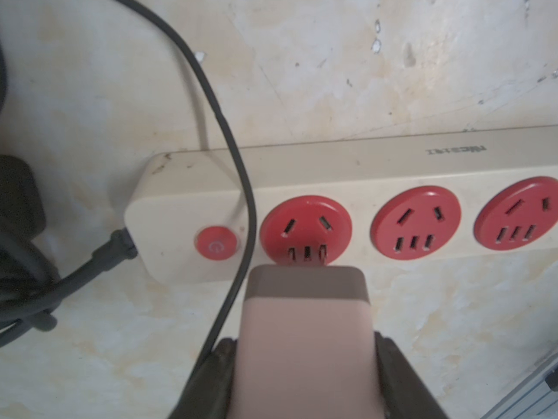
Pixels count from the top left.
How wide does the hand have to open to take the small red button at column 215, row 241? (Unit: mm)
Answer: roughly 17 millimetres
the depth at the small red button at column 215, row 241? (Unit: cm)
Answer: roughly 11.4 centimetres
